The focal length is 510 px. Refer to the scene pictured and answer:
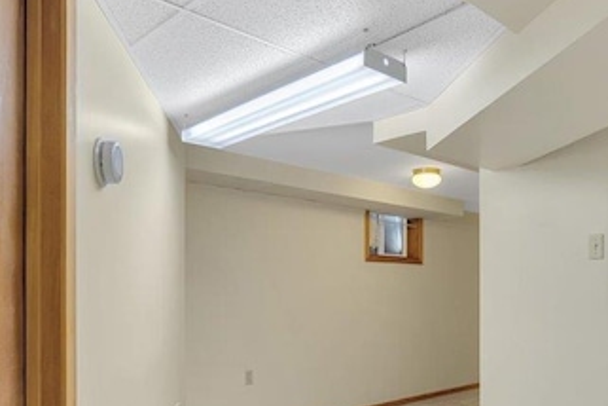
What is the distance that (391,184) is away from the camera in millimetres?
4893

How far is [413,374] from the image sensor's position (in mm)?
5313

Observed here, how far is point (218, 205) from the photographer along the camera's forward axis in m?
4.09

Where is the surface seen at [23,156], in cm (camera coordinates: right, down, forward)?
(-62, -9, 123)

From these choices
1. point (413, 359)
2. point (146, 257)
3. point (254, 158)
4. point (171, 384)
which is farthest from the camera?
point (413, 359)

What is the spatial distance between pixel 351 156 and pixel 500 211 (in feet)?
4.39

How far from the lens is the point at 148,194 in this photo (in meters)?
2.23

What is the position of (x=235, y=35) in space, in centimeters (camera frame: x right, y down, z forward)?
(-21, -54, 181)

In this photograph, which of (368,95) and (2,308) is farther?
(368,95)

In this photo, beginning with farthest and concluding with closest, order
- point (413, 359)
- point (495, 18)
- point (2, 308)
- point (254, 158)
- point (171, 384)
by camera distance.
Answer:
1. point (413, 359)
2. point (254, 158)
3. point (171, 384)
4. point (495, 18)
5. point (2, 308)

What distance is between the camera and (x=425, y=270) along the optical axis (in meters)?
5.67

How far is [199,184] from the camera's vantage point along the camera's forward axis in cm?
400

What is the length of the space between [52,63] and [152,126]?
1040mm

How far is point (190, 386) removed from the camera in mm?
3733

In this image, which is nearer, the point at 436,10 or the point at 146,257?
the point at 436,10

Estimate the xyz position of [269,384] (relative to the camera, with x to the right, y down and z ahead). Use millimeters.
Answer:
(-278, 1547, 4169)

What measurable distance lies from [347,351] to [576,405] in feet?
8.66

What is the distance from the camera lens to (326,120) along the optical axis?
2869 mm

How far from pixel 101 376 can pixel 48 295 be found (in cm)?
41

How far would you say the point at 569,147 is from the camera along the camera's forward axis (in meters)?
2.57

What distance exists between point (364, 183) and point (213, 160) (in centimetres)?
158

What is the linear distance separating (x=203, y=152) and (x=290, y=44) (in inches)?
73.8

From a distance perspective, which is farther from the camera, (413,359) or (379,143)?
(413,359)
